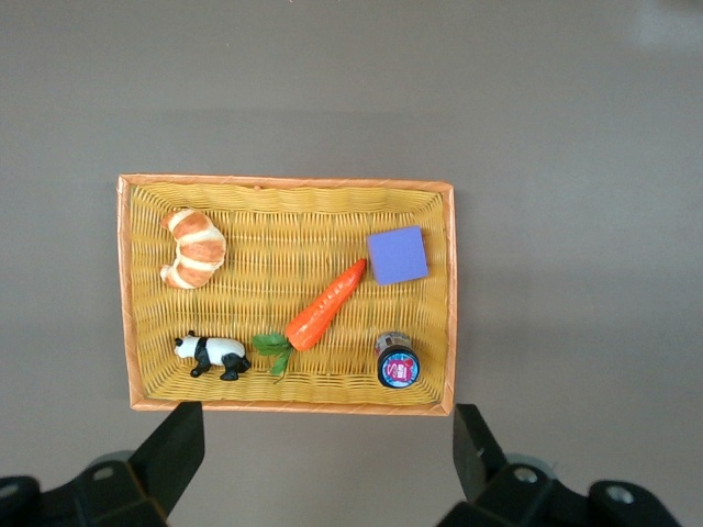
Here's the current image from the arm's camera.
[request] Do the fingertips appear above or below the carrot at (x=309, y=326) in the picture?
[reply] The fingertips appear below the carrot at (x=309, y=326) in the picture.
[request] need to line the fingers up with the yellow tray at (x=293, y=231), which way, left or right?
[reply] Relative to the gripper, the yellow tray at (x=293, y=231) is on the left.
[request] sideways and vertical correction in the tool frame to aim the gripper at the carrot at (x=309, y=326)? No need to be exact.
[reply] The alignment correction needed for the carrot at (x=309, y=326) in the end effector's frame is 5 centimeters left and 4 centimeters down.
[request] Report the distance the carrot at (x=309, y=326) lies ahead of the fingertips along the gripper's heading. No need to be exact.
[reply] Counting only the direction the gripper points, the carrot at (x=309, y=326) is ahead of the jaw tips by 36 centimeters.
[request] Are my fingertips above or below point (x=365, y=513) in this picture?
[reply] The fingertips appear above point (x=365, y=513) in the picture.
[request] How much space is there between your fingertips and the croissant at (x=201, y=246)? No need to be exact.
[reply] The straight-line distance between the gripper tips and the croissant at (x=201, y=246) is 39 centimeters.
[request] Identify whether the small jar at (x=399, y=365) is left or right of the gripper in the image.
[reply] The lateral correction needed for the small jar at (x=399, y=365) is to the right.
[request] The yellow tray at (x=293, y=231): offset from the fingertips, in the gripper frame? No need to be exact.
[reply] In the end effector's own frame, reaching the yellow tray at (x=293, y=231) takes a move of 7 centimeters left, 8 centimeters up and 40 centimeters forward.
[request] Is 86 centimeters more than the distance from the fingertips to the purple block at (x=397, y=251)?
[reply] Yes.
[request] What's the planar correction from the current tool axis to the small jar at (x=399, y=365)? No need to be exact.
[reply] In the end effector's frame, pointing the fingers straight at the small jar at (x=399, y=365) calls for a shift of 6 centimeters right and 8 centimeters down.
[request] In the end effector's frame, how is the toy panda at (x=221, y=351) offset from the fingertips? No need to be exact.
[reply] In the end effector's own frame, reaching the toy panda at (x=221, y=351) takes a move of 16 centimeters left, 8 centimeters down and 37 centimeters forward.
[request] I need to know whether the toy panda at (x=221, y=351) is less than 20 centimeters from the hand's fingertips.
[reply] No.
